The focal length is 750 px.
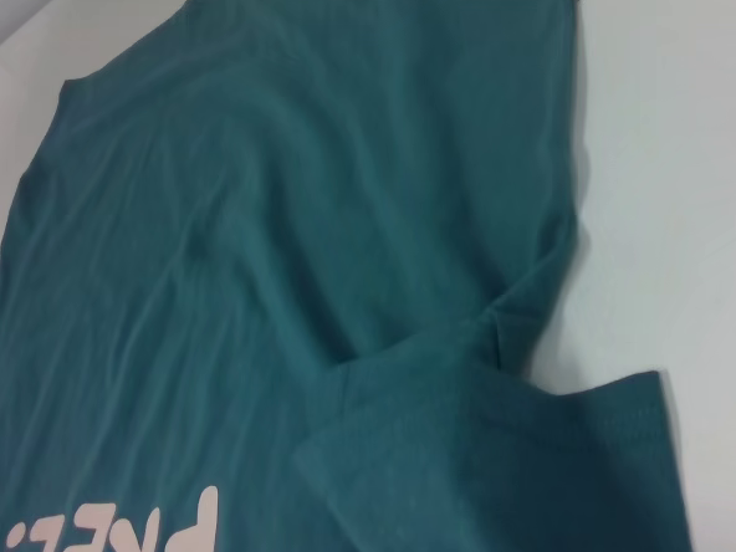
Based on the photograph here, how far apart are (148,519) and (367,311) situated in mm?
137

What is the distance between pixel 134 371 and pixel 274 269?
10.2cm

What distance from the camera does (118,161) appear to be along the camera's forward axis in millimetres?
587

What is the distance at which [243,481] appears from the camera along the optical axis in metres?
0.32

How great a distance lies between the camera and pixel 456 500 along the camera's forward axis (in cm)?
21.8

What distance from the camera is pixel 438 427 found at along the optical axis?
0.773 ft

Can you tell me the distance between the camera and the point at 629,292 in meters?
0.25

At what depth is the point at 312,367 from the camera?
323 mm

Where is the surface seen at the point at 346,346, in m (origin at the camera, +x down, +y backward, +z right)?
(0.030, -0.316, -0.009)

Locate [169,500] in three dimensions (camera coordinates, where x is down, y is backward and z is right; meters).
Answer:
(0.100, -0.339, -0.088)

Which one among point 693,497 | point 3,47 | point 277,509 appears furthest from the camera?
point 3,47

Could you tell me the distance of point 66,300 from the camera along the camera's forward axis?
51.7 cm

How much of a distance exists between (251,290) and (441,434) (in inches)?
6.95

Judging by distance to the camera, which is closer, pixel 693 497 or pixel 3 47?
pixel 693 497

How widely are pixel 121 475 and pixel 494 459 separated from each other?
221 mm

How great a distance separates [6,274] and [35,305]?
0.08 metres

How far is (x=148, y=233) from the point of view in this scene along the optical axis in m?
0.49

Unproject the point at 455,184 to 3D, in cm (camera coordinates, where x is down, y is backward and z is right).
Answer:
(-4.0, -32.7, 3.8)

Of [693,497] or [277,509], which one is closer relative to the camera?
[693,497]

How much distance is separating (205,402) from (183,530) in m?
0.06

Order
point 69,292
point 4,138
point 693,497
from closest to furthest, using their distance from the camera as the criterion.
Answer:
1. point 693,497
2. point 69,292
3. point 4,138

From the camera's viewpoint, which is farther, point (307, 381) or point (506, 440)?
point (307, 381)

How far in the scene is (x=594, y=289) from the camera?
257 mm
